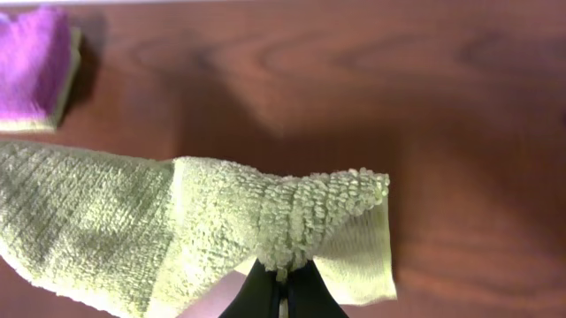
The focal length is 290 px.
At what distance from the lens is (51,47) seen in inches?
14.81

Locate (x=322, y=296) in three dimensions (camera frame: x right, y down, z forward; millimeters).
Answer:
(9, 31, 63)

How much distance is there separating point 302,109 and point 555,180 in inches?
9.99

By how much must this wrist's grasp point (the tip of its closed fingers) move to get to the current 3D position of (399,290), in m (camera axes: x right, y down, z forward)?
(0.110, 0.088, 0.168)

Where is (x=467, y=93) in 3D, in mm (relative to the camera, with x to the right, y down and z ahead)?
(200, -69, 304)

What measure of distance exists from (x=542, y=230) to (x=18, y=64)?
61.5cm

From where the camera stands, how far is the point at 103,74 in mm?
427

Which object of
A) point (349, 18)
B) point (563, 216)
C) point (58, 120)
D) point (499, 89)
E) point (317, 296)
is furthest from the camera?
point (58, 120)

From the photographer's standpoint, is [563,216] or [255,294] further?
[563,216]

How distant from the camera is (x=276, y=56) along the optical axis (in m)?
0.370

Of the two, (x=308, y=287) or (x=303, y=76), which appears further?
(x=303, y=76)

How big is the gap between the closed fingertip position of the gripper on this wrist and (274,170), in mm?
231

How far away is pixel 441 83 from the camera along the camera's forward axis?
1.026ft

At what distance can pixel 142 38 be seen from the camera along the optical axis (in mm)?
433

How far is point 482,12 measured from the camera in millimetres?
328

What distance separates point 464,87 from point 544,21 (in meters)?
0.114

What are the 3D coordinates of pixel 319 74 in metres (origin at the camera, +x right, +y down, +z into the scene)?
(0.048, -0.101, 0.349)

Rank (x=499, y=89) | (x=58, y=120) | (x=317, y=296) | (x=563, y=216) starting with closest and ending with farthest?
(x=317, y=296) < (x=563, y=216) < (x=499, y=89) < (x=58, y=120)

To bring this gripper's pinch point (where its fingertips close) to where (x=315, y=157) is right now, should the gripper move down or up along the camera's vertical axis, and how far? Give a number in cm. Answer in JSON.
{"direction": "up", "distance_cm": 3.5}

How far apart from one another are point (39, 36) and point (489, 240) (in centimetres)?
57.4

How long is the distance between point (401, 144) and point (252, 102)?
0.179 metres

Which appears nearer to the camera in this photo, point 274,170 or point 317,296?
point 317,296

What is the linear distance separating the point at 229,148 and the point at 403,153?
0.195 metres

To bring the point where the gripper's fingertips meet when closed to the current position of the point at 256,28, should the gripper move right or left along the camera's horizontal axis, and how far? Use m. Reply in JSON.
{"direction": "left", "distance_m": 0.033}

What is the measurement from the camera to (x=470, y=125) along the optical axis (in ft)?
0.962

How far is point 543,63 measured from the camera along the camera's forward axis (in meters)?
0.297

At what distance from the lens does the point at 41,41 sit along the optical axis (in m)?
0.374
